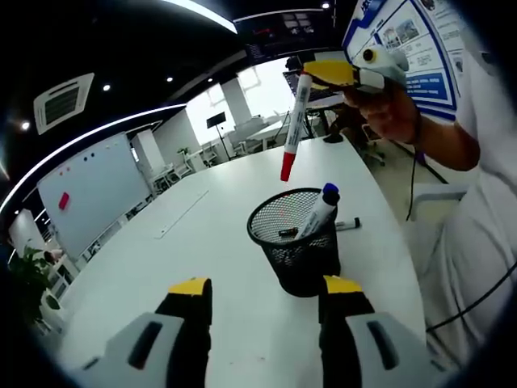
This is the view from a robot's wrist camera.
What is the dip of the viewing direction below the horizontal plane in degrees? 23°.
